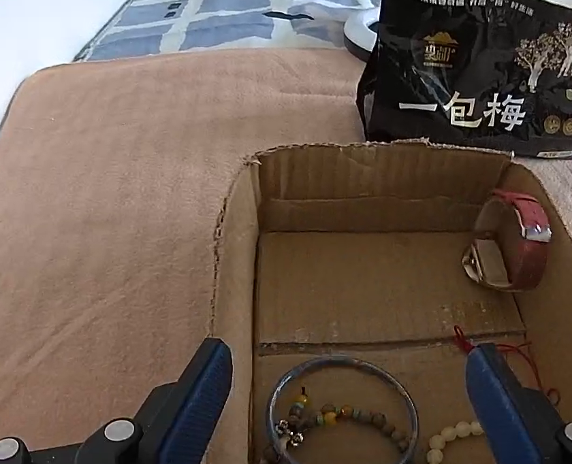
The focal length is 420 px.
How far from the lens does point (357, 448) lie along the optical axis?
0.570 ft

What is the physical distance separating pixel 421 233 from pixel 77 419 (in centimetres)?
23.3

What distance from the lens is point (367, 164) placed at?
0.769ft

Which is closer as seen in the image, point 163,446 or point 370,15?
point 163,446

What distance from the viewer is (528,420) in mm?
71

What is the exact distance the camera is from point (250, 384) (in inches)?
7.57

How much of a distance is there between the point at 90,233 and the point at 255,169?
131 millimetres

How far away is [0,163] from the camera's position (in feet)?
1.074

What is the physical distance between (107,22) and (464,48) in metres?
0.644

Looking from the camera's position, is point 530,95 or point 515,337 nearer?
point 515,337

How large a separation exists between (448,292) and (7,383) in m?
0.268

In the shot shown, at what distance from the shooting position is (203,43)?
0.504m

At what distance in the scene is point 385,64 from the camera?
27.3 centimetres

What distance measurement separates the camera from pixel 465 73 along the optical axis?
0.909 ft

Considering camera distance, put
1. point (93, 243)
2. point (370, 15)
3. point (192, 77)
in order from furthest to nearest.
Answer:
point (370, 15)
point (192, 77)
point (93, 243)

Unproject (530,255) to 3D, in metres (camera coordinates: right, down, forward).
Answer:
(0.123, 0.012, 0.188)

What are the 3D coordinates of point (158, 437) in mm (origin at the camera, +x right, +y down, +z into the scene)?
(-27, 41, 75)

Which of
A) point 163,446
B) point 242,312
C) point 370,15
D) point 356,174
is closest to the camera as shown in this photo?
point 163,446

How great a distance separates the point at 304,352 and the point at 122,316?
0.351ft

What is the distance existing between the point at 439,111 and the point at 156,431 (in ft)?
0.949

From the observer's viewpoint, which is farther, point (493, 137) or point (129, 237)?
point (493, 137)

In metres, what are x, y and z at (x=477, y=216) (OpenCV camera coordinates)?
(0.123, -0.011, 0.253)

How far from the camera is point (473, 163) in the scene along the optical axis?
0.230 m
